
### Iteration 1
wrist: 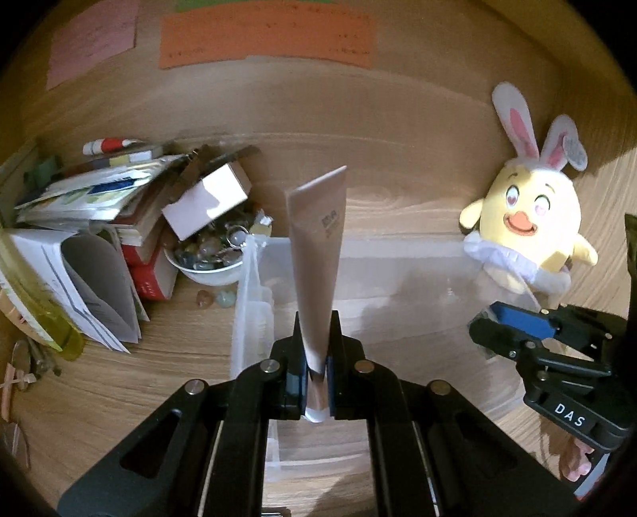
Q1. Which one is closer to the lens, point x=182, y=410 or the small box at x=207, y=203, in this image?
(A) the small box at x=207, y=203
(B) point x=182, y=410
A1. B

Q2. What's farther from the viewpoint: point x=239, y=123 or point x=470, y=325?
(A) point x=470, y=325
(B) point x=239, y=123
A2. B

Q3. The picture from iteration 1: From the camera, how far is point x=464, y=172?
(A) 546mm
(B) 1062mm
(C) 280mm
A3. C


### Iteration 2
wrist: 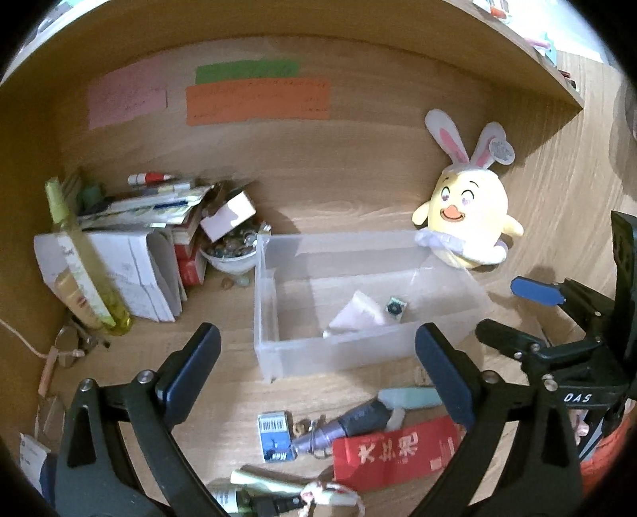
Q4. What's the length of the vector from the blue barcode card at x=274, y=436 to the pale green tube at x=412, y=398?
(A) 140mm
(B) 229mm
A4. A

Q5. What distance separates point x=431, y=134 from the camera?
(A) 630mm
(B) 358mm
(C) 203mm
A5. B

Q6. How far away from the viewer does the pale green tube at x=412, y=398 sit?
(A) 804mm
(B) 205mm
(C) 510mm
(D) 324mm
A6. B

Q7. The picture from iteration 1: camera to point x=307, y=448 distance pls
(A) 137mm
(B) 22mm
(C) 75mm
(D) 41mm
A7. A


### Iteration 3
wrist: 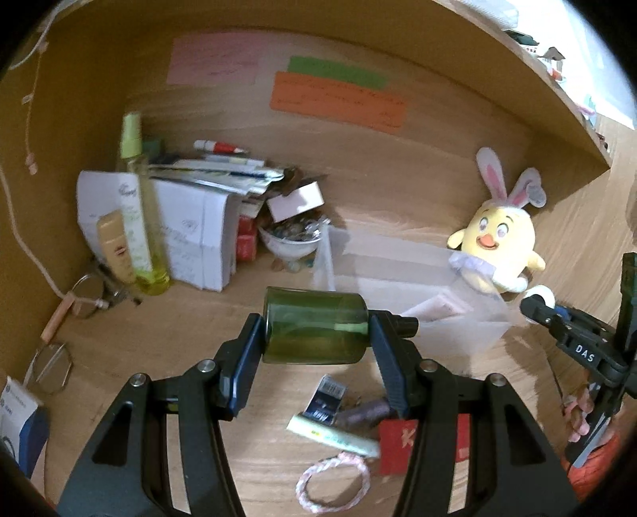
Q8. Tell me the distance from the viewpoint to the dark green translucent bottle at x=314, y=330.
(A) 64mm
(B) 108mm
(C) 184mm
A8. B

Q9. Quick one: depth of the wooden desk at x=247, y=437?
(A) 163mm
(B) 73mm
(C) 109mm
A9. A

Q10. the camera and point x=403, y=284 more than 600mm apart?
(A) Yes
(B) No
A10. B

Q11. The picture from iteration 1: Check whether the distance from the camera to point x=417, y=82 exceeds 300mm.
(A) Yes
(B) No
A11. B

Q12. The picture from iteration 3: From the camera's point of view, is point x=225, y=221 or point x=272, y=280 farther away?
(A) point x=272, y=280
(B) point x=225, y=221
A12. A

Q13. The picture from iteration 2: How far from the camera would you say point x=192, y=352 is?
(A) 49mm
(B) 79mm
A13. B

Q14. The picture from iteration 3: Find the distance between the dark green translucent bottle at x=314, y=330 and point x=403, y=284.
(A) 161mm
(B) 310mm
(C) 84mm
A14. B

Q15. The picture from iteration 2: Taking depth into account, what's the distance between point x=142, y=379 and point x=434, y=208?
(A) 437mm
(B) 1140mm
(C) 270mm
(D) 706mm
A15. A

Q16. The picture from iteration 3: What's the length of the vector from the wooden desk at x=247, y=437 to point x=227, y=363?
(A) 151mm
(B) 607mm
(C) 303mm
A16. A

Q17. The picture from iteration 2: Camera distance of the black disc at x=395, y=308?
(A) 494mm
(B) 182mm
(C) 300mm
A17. C

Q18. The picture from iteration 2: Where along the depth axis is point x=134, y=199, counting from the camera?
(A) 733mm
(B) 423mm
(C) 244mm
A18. C

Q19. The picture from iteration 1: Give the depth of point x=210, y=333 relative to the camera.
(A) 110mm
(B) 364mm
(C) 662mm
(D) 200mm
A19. D

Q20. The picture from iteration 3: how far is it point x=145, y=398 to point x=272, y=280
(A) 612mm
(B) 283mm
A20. B

